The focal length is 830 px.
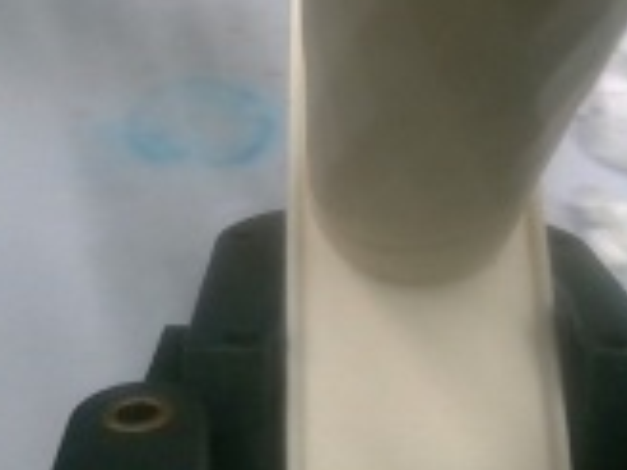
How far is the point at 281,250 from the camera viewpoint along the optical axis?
0.099m

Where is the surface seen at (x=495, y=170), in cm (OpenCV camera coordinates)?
(1.8, -0.6, 8.2)

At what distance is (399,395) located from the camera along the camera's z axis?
0.084 meters

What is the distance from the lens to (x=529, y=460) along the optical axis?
0.080 m

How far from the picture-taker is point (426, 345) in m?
0.087

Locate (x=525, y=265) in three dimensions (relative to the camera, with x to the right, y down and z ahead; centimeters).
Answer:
(2.4, 0.3, 9.3)

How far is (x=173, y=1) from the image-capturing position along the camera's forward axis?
1.075 ft

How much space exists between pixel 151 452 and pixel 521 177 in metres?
0.045

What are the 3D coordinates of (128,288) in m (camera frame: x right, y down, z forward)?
(-0.053, 0.016, 0.239)

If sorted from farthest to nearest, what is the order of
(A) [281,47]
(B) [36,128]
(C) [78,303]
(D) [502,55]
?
(A) [281,47] → (B) [36,128] → (C) [78,303] → (D) [502,55]

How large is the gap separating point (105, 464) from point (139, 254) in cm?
18.4

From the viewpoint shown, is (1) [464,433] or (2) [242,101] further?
(2) [242,101]

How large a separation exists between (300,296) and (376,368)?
0.47 inches

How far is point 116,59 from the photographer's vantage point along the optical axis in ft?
0.997

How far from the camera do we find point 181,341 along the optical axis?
8.8 cm

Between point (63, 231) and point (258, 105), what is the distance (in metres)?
0.081

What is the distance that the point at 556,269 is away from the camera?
95mm

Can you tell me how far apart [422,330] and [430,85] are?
28mm

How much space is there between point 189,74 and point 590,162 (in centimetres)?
14.4

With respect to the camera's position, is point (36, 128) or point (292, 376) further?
point (36, 128)

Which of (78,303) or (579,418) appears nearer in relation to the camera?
(579,418)

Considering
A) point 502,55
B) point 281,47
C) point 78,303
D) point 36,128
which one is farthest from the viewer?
point 281,47

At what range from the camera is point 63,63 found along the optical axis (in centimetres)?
30.2
